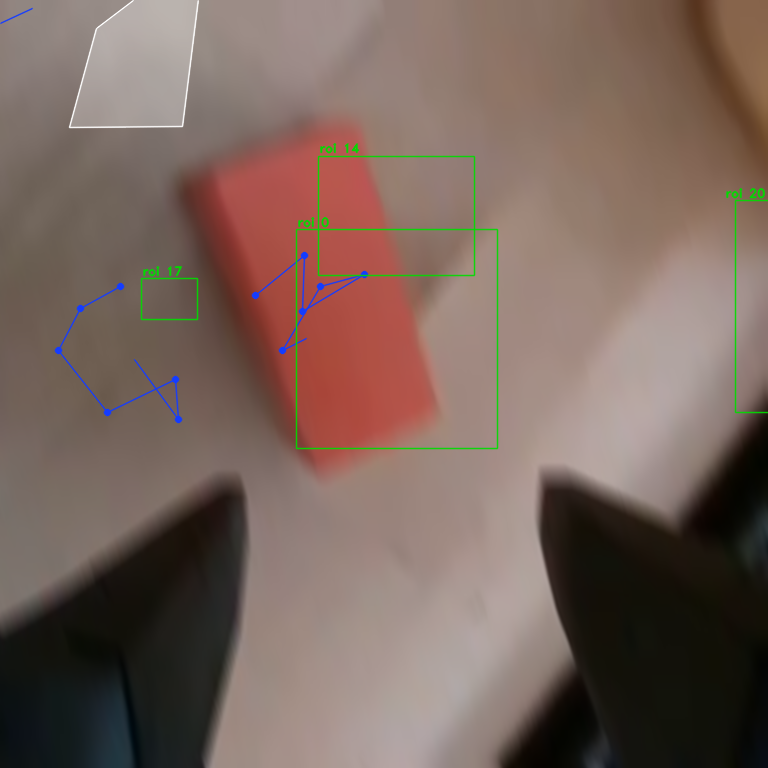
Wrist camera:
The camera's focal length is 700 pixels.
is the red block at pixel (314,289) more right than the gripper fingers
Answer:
Nope.
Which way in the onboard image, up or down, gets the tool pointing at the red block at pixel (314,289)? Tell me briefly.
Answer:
Needs to go up.
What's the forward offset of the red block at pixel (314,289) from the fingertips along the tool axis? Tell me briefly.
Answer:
The red block at pixel (314,289): 2.4 cm.
